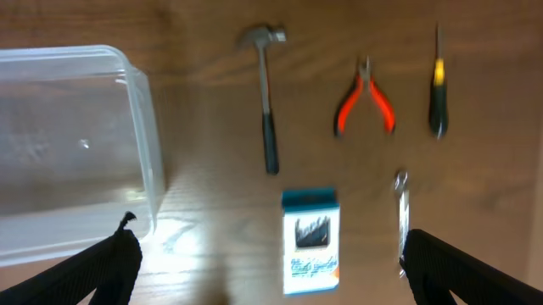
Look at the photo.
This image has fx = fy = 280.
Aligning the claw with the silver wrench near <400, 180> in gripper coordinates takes 19 cm right and 13 cm down.
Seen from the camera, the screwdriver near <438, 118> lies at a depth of 38 cm.
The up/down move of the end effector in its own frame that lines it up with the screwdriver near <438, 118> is 4 cm down.
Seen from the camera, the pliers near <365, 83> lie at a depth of 37 cm.
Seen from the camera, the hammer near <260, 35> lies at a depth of 34 cm.
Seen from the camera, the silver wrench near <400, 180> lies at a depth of 40 cm.
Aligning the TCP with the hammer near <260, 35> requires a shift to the left.
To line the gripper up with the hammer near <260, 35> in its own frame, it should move 1 cm left and 6 cm up.
